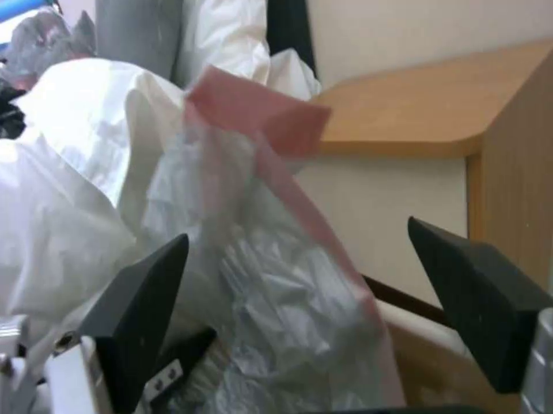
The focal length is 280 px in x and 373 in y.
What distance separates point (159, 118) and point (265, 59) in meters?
0.345

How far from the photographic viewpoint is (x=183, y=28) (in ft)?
2.140

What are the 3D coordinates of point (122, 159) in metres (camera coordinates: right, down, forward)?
(-0.169, -0.041, 0.308)

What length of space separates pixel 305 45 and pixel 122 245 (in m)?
0.592

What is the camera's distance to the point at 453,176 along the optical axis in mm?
268

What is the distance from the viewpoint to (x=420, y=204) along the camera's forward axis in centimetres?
30.5

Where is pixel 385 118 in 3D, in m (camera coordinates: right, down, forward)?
(0.138, -0.086, 0.355)

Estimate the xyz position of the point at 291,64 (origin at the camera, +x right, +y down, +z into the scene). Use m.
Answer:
(0.039, -0.276, 0.715)

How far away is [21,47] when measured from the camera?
2.229ft

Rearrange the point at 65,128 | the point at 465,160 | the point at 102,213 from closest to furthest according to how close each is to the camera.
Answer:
the point at 465,160 < the point at 65,128 < the point at 102,213

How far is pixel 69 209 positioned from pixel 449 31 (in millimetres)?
675

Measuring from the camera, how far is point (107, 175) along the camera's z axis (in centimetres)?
31.2

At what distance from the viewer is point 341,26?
0.684 metres

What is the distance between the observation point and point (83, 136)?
0.322 meters

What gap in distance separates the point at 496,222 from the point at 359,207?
0.491 ft

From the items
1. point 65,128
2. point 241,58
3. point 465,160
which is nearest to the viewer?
point 465,160

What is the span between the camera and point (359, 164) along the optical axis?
0.343 metres

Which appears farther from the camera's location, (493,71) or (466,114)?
(493,71)

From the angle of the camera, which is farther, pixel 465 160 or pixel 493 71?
pixel 493 71

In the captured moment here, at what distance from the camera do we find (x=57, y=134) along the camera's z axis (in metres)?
0.332

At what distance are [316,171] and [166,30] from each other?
476 millimetres

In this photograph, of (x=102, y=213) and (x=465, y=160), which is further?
(x=102, y=213)

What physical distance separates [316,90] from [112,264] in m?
0.577
